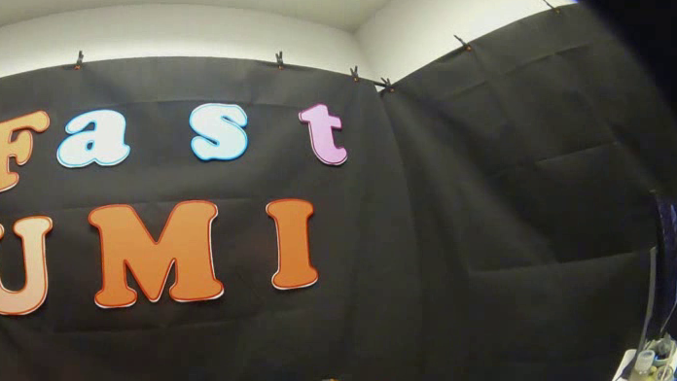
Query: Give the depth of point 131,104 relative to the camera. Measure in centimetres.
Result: 86.0 cm, roughly.
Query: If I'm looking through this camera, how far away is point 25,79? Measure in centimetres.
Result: About 64.7 cm.
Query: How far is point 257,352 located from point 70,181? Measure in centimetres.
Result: Approximately 83.0 cm.
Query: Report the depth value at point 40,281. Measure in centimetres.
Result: That's 51.0 cm.
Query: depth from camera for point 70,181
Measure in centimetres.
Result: I'd say 66.1 cm.
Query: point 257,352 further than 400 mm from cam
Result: Yep
